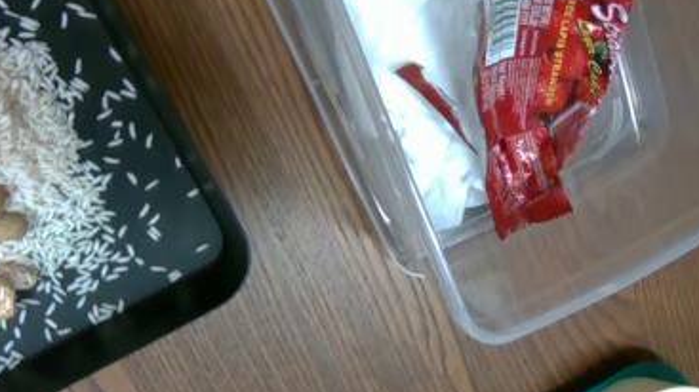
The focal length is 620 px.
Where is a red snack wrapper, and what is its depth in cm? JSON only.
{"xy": [555, 18], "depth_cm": 27.1}
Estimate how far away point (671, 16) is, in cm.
32.4
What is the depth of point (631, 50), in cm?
35.6
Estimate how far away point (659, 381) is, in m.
0.382
